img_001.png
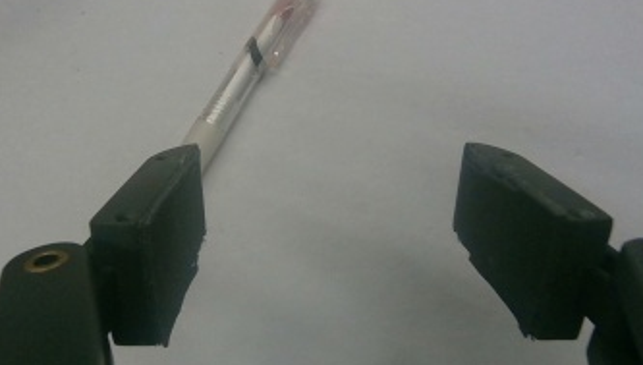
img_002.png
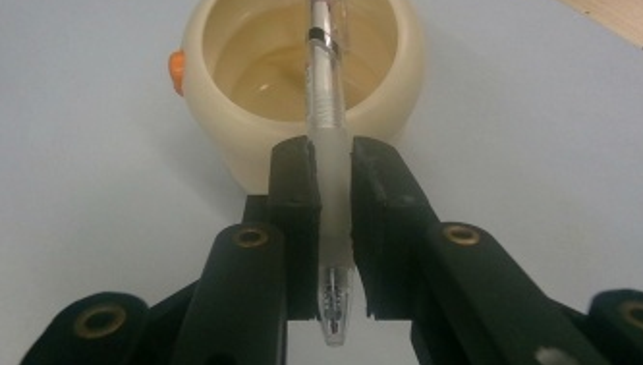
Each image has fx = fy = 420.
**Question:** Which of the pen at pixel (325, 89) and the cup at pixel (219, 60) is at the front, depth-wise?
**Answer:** That would be the pen.

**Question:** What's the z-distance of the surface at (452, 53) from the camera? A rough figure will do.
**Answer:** About 0.28 meters.

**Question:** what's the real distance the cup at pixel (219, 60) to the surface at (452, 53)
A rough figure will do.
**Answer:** Estimated: 0.16 meters.

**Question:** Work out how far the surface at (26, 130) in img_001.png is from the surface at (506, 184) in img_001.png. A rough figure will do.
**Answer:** Estimated: 0.18 meters.

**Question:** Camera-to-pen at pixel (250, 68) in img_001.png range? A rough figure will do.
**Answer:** That's 0.16 meters.

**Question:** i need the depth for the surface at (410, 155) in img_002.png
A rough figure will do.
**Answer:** Looks like 0.25 meters.

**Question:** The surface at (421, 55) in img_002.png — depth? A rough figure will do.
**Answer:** Looks like 0.17 meters.

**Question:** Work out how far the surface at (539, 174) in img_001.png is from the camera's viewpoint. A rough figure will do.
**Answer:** That's 0.09 meters.

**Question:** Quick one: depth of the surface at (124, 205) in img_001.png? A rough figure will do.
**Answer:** Looks like 0.07 meters.

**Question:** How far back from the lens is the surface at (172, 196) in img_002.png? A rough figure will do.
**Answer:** It's about 0.24 meters away.

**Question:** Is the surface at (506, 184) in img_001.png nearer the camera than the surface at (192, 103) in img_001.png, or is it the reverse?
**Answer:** Looks like the surface at (506, 184) in img_001.png.

